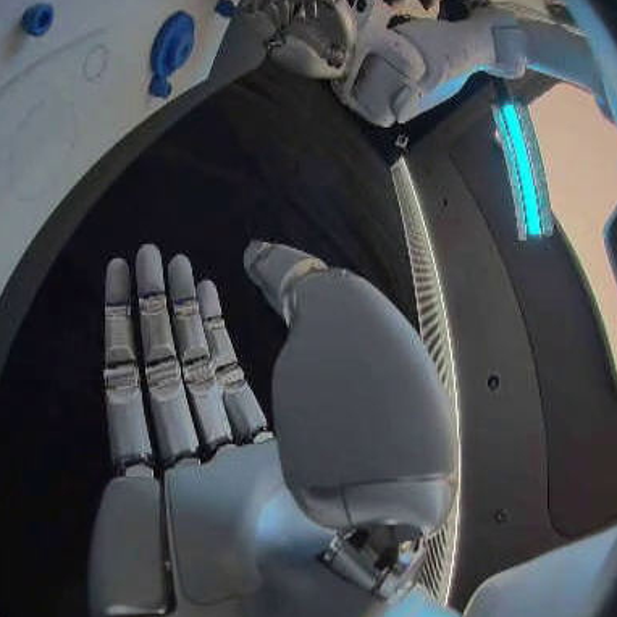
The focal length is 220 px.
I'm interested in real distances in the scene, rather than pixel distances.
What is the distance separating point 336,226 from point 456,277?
0.95 m

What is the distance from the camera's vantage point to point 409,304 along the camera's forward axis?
150.4cm

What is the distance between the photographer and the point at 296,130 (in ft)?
3.78

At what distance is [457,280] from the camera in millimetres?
1349

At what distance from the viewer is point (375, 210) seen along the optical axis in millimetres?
1543

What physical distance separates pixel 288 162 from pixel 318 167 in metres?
0.25

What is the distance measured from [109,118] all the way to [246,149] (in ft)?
2.74

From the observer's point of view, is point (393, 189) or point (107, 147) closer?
point (107, 147)

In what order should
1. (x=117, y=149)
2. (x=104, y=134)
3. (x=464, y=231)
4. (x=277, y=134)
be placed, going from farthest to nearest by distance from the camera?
(x=464, y=231), (x=277, y=134), (x=117, y=149), (x=104, y=134)

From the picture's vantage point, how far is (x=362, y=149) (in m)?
1.84

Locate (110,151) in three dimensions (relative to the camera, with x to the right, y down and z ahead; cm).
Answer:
(-21.7, -14.9, 15.4)

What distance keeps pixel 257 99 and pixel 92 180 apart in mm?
1200

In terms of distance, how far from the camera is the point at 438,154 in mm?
1817

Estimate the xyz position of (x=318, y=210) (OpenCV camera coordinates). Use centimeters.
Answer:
(5.9, -38.8, 104.6)

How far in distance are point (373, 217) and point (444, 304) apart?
695mm

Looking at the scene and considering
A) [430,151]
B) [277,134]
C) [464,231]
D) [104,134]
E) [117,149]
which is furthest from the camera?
[430,151]

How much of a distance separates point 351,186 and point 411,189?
1.03 m

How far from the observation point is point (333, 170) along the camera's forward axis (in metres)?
1.29

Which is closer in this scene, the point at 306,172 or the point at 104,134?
the point at 104,134

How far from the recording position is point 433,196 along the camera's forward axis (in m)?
1.75

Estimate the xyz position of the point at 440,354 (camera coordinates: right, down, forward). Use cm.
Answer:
(86.2, 23.0, 127.9)

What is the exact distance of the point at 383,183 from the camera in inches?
75.11

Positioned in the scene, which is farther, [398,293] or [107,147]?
[398,293]
